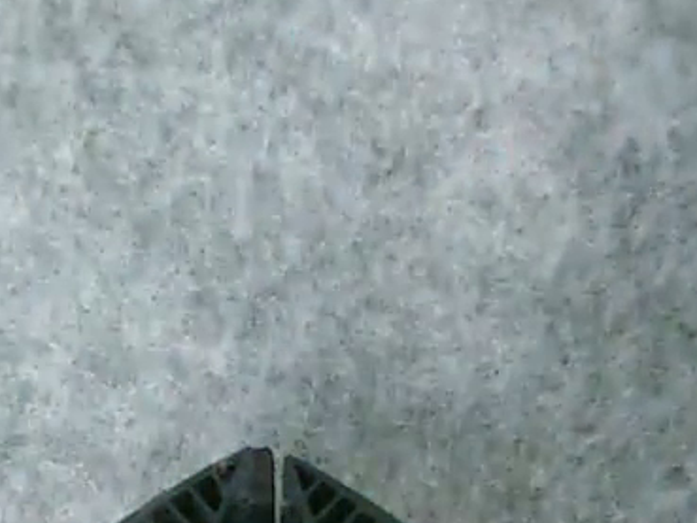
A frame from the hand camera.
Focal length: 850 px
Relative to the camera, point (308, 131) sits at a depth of 14.2 centimeters.
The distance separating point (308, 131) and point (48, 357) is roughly 5.6 centimeters.
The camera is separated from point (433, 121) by 14.2 centimeters.
